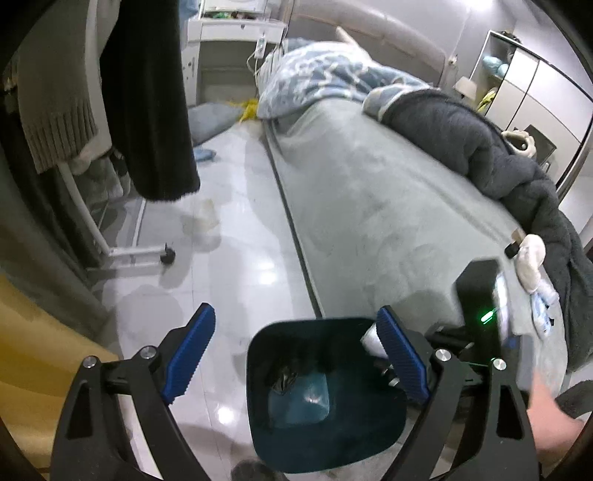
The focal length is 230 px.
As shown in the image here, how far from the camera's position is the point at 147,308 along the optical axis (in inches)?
20.22

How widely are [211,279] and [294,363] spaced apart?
0.322 metres

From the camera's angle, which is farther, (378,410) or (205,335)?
(378,410)

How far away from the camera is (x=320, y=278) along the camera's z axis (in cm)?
52.0

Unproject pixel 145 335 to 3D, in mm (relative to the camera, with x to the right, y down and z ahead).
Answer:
(-393, 237, 470)

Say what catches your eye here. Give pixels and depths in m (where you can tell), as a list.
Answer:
- blue quilt [315,78]: 0.568 m
- grey bed [371,207]: 0.360 m
- dark teal trash bin [267,355]
- clothes rack [137,251]: 0.539 m
- dark blanket [481,155]

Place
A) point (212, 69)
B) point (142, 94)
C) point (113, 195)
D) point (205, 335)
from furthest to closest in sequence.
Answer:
point (212, 69), point (113, 195), point (142, 94), point (205, 335)

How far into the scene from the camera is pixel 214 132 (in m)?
1.058

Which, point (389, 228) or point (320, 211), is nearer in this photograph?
point (389, 228)

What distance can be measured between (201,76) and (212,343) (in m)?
1.637

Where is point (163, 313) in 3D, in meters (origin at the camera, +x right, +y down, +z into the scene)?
(-0.354, 0.184, 0.521)

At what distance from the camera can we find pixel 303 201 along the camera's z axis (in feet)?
2.022

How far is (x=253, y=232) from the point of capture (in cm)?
74.8

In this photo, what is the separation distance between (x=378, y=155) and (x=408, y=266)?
8.49 inches

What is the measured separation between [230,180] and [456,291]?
0.902 metres

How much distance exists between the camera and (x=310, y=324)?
31.9cm

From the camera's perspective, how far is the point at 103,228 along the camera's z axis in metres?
0.600

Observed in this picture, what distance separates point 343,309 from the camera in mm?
427
